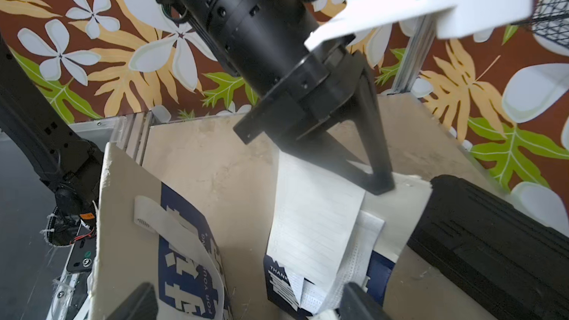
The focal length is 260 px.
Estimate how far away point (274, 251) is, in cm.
26.9
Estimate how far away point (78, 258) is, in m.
0.43
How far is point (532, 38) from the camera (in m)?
0.44
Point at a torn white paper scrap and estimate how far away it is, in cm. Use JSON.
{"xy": [318, 200], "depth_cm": 21.5}
